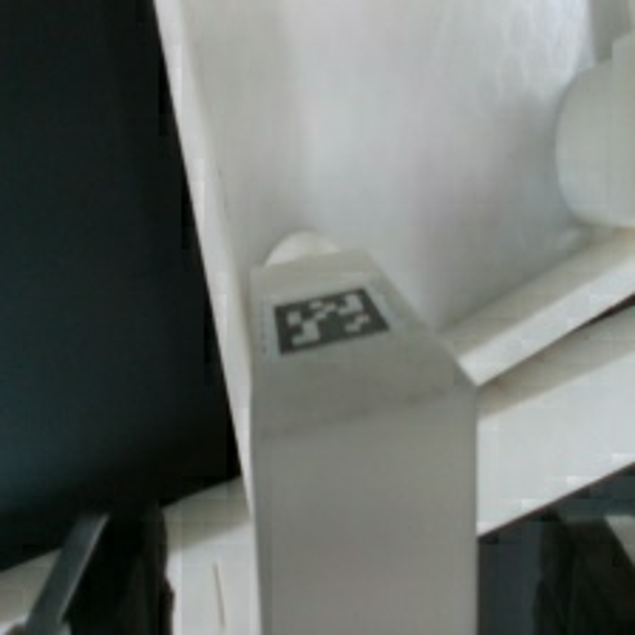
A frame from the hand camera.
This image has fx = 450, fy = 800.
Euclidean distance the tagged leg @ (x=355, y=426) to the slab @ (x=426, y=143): 118 millimetres.
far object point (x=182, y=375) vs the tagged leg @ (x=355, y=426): Point (x=182, y=375).
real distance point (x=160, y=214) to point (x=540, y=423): 131 millimetres.
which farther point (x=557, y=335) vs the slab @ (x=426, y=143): The slab @ (x=426, y=143).
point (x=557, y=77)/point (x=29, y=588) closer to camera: Point (x=29, y=588).
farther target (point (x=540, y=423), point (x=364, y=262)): Point (x=540, y=423).
